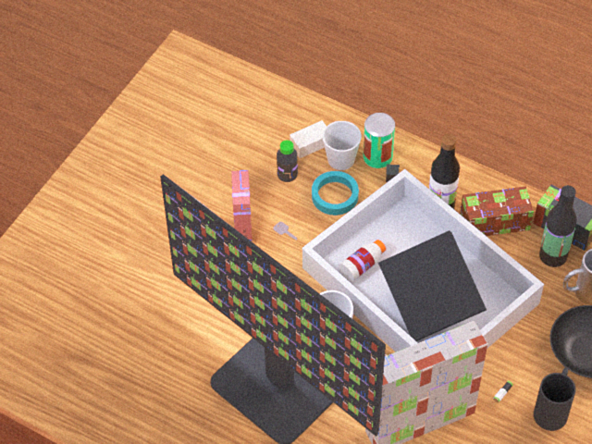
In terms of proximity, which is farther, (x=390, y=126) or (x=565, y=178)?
(x=565, y=178)

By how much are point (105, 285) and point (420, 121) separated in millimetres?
1344

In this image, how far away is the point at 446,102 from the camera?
4264 millimetres

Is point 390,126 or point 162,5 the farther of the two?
point 162,5

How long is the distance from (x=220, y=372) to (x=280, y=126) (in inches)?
25.56

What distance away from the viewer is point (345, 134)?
3.348 m

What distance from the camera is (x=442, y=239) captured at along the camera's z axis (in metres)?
3.042

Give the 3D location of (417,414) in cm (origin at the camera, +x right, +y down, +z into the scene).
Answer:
(23.2, 36.8, 289.5)

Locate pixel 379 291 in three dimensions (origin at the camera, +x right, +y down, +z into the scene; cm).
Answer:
(17.5, 14.6, 316.7)

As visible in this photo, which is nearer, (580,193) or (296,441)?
(296,441)

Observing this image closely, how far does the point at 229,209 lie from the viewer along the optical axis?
3.295 meters

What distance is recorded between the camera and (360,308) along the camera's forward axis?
10.158ft

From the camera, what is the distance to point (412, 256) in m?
3.051

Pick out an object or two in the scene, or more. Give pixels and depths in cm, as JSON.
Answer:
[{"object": "can", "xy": [378, 140], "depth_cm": 326.7}, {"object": "box", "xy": [241, 203], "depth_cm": 309.2}]

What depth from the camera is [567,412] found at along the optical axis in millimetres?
2936

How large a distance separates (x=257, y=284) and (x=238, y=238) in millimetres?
114

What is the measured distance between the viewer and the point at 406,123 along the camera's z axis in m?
4.222

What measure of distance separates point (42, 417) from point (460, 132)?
5.433 feet
